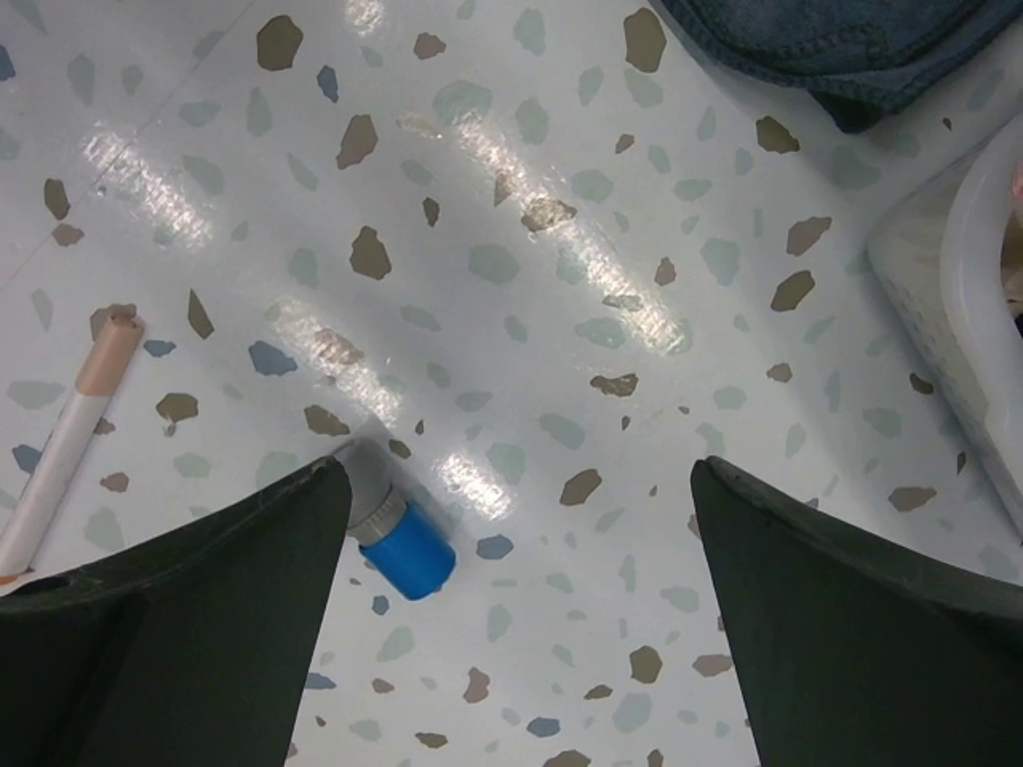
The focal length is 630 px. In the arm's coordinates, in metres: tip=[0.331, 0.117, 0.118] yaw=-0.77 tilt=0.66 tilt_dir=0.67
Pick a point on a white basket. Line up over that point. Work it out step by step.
White basket: at (975, 326)
Where the gripper would land: (494, 378)
Gap right in the picture ≈ 0.114 m
Gap up in the picture ≈ 0.032 m
Picture right, in the arm's axes = (cos(yaw), sin(yaw)) = (cos(-0.77), sin(-0.77)) = (0.718, -0.696)
Picture up, in the arm's axes = (-sin(yaw), cos(yaw)) = (0.696, 0.718)
Move = gap right × picture right + gap up × picture up = 0.114 × (0.718, -0.696) + 0.032 × (0.696, 0.718) = (0.104, -0.056) m
New position = tip + move = (0.331, 0.117) + (0.104, -0.056) = (0.435, 0.061) m
Length of the move = √(0.104² + (-0.056)²) = 0.118 m
Lined up already (within 0.02 m)? 0.118 ≥ 0.02, so no
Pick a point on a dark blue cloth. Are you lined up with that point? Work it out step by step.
Dark blue cloth: at (865, 56)
Where the gripper would land: (494, 378)
Gap right in the picture ≈ 0.120 m
Gap up in the picture ≈ 0.113 m
Picture right, in the arm's axes = (cos(yaw), sin(yaw)) = (cos(-0.77), sin(-0.77)) = (0.718, -0.696)
Picture up, in the arm's axes = (-sin(yaw), cos(yaw)) = (0.696, 0.718)
Move = gap right × picture right + gap up × picture up = 0.120 × (0.718, -0.696) + 0.113 × (0.696, 0.718) = (0.165, -0.002) m
New position = tip + move = (0.331, 0.117) + (0.165, -0.002) = (0.496, 0.115) m
Length of the move = √(0.165² + (-0.002)²) = 0.165 m
Lined up (within 0.02 m)? 0.165 ≥ 0.02, so no
